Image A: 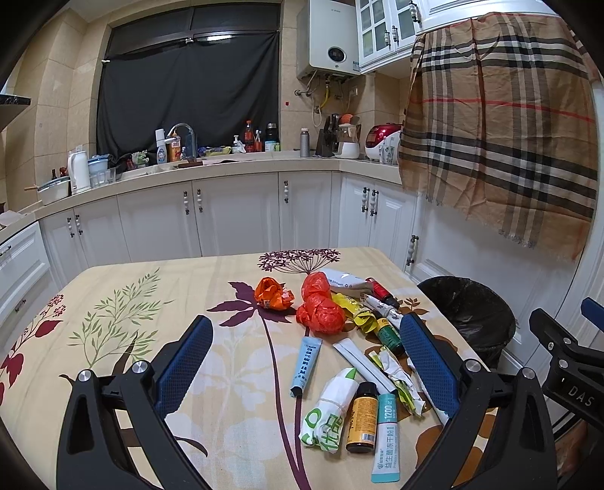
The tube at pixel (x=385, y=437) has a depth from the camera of 14 centimeters.
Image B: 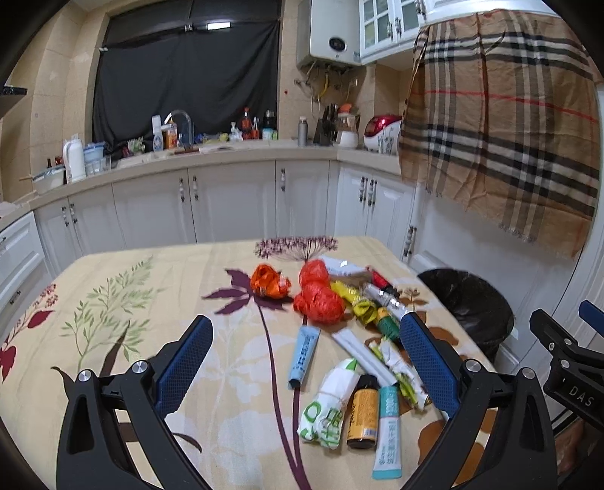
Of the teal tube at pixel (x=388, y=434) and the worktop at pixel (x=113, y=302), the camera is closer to the teal tube.
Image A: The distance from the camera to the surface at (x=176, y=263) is 45 centimeters.
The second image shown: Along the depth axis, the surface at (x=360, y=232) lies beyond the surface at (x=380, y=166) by 28 centimeters.
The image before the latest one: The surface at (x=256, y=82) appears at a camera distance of 135 centimeters.
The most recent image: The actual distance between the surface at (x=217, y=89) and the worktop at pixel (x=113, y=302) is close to 162 centimeters.
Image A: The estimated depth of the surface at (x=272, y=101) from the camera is 146 centimeters.
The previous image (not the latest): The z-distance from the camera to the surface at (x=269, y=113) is 150 centimeters.
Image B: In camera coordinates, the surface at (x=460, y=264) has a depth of 58 centimeters.
